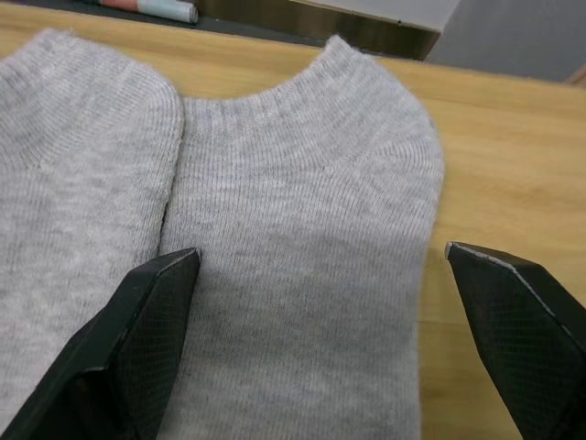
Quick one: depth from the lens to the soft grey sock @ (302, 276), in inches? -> 3.8 inches
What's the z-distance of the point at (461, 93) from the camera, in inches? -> 5.2 inches
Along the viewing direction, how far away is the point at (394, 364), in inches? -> 3.5 inches
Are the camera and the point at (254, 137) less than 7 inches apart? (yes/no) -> yes
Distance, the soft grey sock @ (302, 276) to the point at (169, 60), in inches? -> 3.6 inches
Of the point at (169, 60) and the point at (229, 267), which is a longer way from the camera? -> the point at (169, 60)
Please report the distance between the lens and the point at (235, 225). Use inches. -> 4.0 inches
